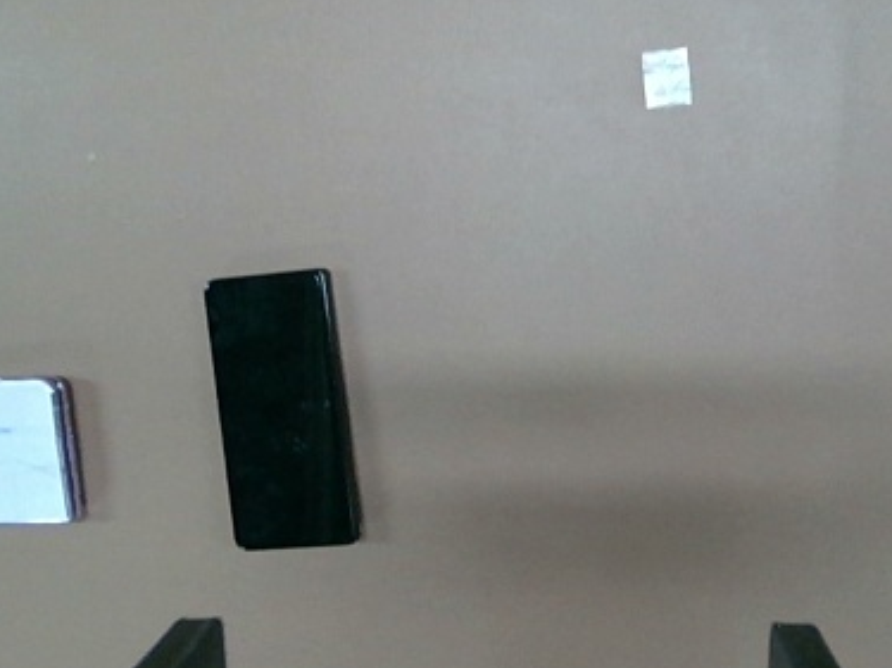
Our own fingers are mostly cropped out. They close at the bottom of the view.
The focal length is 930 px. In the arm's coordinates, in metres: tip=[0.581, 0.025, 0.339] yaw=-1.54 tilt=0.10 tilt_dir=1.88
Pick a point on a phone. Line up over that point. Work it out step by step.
Phone: at (281, 405)
Spot straight below the gripper: (601, 334)
Offset right in the image ≈ -0.181 m
Offset up in the image ≈ -0.038 m
Image right, in the arm's axes = (cos(yaw), sin(yaw)) = (cos(-1.54), sin(-1.54)) = (0.031, -1.000)
Image up, in the arm's axes = (-sin(yaw), cos(yaw)) = (1.000, 0.031)
Move = offset right × image right + offset up × image up = -0.181 × (0.031, -1.000) + (-0.038) × (1.000, 0.031) = (-0.044, 0.180) m
New position = tip + move = (0.581, 0.025) + (-0.044, 0.180) = (0.537, 0.205) m
Distance to move = √((-0.044)² + 0.180²) = 0.185 m
Already lined up (within 0.02 m)? 0.185 ≥ 0.02, so no
